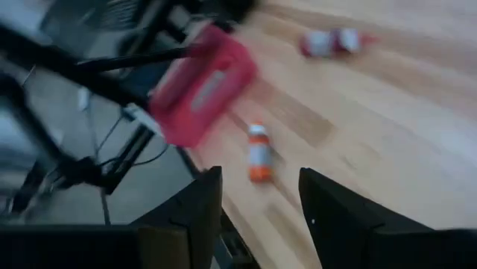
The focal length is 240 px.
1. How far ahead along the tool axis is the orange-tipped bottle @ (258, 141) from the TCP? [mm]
282
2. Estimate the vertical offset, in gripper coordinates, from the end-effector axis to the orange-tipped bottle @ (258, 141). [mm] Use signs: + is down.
97
